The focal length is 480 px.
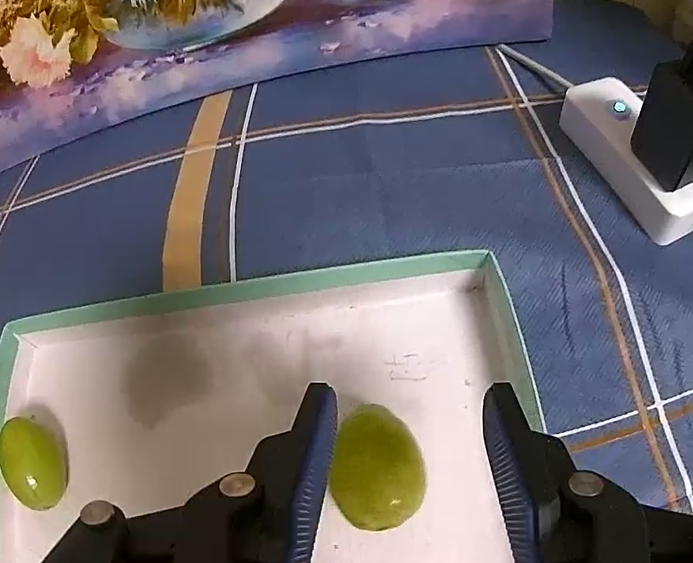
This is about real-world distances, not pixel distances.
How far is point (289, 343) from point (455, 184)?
0.133m

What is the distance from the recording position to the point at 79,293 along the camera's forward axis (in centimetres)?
27.7

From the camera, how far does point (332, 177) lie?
0.942ft

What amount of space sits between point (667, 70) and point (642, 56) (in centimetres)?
20.4

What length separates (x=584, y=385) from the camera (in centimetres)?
19.7

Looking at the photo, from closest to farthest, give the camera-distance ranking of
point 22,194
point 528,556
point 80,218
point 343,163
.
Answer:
1. point 528,556
2. point 343,163
3. point 80,218
4. point 22,194

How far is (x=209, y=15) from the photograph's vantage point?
318 mm

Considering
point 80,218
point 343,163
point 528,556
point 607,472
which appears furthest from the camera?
point 80,218

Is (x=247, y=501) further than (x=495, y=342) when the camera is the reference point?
No

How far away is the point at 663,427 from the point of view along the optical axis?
0.178m

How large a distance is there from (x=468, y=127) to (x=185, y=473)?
0.880 ft

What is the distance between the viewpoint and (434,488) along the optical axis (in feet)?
0.616

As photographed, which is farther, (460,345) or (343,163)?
(343,163)

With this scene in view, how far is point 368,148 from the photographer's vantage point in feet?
0.975

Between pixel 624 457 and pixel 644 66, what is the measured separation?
1.063ft

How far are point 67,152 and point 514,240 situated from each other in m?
0.390

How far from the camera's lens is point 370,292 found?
0.233 metres

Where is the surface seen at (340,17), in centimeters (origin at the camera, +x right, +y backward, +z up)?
(-1.0, -32.6, 20.4)

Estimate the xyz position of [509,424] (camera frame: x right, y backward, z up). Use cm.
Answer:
(3.4, -9.2, -3.1)

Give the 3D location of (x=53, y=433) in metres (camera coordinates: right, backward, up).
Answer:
(-0.177, -0.232, -0.089)

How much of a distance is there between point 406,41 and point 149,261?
254 millimetres

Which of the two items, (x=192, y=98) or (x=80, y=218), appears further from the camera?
(x=192, y=98)

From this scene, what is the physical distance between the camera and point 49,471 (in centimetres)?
19.6
